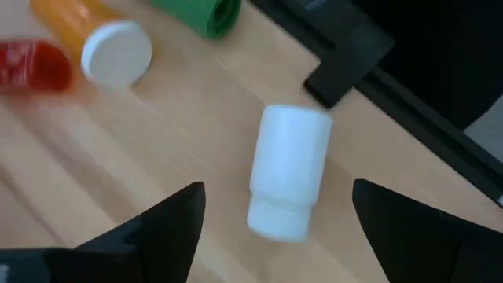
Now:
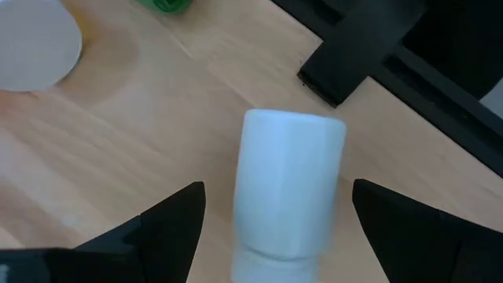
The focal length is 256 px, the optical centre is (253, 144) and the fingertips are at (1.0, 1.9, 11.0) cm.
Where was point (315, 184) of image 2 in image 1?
[307, 158]
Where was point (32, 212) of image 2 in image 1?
[105, 178]
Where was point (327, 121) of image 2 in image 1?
[317, 115]
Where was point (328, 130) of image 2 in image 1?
[318, 121]
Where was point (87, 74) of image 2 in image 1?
[152, 78]
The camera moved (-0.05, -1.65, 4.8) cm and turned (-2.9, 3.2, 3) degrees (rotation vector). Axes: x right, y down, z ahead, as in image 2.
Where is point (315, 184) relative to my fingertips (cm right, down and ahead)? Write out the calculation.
Same point in image 1: (307, 158)
Lens distortion: small
With the camera's turn undone = (307, 158) rotated by (2.9, -3.2, -3) degrees = (292, 143)
Shift in y = 143 − 184 = -41 px
Pixels from centre = 143 − 144 = -1 px
Depth = (focal length × move down − pixels from centre × move ahead) ÷ shift = (256 × (-1.65) − (-1) × 4.8) ÷ (-41) = (-422.4 − (-4.8)) ÷ (-41) = -417.6 ÷ (-41) = 10.2 cm
Right of the camera = (x − centre x) × depth ÷ focal length = (315 − 253) × 10.2 ÷ 256 = 2.5 cm
Down from the camera = (y − centre y) × depth ÷ focal length = (184 − 144) × 10.2 ÷ 256 = 1.6 cm
Offset = (right, down, depth) − fingertips = (2.5, 1.6, 10.2) − (1.0, 1.9, 11.0) = (1.5, -0.3, -0.8) cm
If I closed now, would that point be between the fingertips? yes
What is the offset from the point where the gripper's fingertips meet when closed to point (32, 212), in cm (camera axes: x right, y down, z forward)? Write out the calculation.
Same point in image 1: (105, 178)
Lens distortion: small
With the camera's turn undone = (105, 178) rotated by (2.9, -3.2, -3) degrees = (88, 174)
Shift in x = 88 − 32 = 56 px
Pixels from centre = 88 − 253 = -165 px
Depth = (focal length × move right − pixels from centre × move ahead) ÷ shift = (256 × (-0.05) − (-165) × 4.8) ÷ 56 = (-12.8 − (-792)) ÷ 56 = 779.2 ÷ 56 = 13.9 cm
Right of the camera ≈ -12.2 cm
Down from the camera ≈ 3.8 cm
Offset = (right, down, depth) − fingertips = (-12.2, 3.8, 13.9) − (1.0, 1.9, 11.0) = (-13.2, 1.9, 2.9) cm
If I closed now, would that point be between the fingertips? no
